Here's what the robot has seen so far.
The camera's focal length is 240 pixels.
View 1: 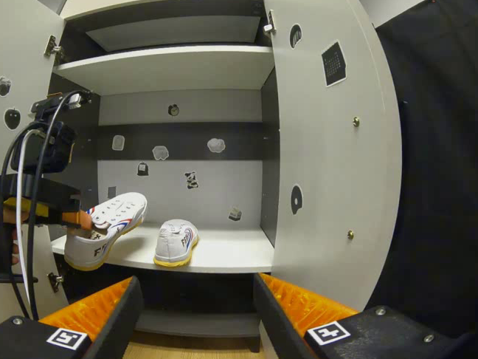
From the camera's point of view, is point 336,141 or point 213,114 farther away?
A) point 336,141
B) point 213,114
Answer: B
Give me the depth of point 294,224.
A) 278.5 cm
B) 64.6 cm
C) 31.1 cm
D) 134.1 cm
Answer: C
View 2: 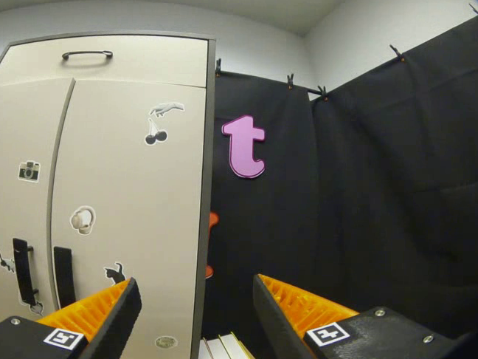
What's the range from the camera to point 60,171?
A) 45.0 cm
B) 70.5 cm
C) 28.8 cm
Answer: C
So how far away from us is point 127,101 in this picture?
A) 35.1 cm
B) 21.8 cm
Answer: A
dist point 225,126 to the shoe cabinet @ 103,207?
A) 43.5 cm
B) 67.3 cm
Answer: B
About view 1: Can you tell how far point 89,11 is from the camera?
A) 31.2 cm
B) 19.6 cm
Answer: A
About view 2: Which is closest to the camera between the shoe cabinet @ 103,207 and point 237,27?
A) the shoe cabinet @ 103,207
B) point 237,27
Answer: A
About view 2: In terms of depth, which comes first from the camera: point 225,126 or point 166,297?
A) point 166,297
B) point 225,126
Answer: A
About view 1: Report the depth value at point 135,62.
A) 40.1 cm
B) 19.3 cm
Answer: A
